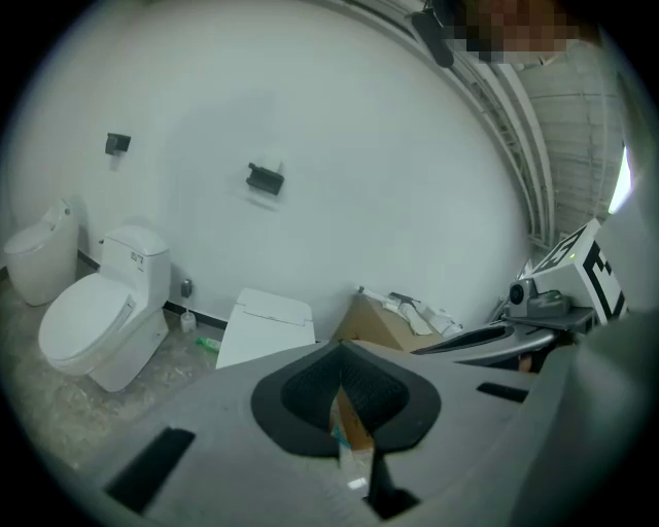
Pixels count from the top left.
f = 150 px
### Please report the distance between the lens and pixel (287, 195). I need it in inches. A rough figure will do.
About 30 inches.

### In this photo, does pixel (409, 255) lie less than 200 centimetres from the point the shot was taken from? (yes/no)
Yes.

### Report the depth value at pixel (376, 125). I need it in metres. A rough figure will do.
About 0.71 metres.

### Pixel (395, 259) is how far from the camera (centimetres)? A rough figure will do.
About 109 centimetres.

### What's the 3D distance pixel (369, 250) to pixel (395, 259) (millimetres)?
About 240 millimetres.

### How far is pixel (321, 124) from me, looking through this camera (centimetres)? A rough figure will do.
About 66 centimetres.

